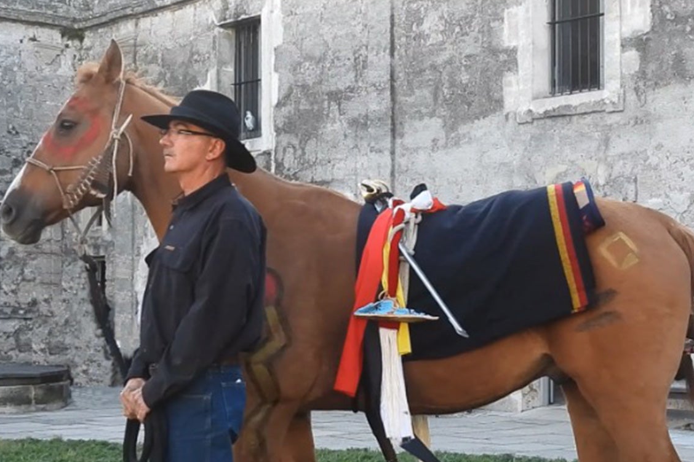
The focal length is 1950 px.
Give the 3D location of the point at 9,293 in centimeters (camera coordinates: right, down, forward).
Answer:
(-485, 90, 2810)

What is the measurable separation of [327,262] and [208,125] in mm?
1911

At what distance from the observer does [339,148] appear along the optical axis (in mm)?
22890

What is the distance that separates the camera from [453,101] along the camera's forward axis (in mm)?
20998

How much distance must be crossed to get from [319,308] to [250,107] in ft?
58.3

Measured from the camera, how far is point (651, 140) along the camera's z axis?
18413 millimetres

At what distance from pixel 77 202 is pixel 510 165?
12.5m

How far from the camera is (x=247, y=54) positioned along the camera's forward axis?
1010 inches

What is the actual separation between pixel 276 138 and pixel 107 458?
10.5m

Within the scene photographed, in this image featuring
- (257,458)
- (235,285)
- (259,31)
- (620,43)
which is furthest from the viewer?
(259,31)

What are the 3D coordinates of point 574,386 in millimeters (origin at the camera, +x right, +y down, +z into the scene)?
(937, 639, 8024)

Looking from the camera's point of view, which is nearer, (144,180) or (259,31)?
(144,180)

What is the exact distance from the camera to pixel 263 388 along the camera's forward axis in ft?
24.0

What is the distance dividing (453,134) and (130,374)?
1512 cm

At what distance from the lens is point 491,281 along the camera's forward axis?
7712 millimetres

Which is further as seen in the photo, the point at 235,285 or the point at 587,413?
the point at 587,413

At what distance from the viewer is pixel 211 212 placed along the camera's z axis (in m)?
5.82

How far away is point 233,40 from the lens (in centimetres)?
2582

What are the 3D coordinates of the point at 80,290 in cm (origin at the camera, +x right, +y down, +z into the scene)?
(-398, 90, 2924)

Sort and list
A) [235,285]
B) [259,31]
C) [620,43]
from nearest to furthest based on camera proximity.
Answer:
[235,285]
[620,43]
[259,31]

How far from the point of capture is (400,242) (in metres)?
7.77

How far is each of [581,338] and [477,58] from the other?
1330 centimetres

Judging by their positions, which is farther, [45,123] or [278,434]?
[45,123]
